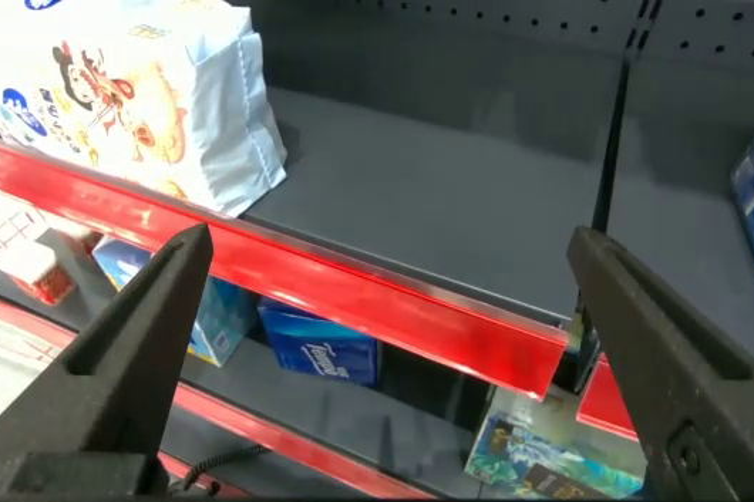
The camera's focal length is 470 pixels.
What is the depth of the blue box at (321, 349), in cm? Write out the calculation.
Actual size ≈ 15.7 cm
Opposite edges: (264, 328), (377, 371)
Size in pixels = √((377 - 264)² + (371 - 328)²) = 121 px
Distance = focal length · actual size / size in pixels = 470 · 15.7 / 121 = 61.0 cm
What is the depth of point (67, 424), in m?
0.067
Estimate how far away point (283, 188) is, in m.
0.310
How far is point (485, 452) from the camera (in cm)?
49.1
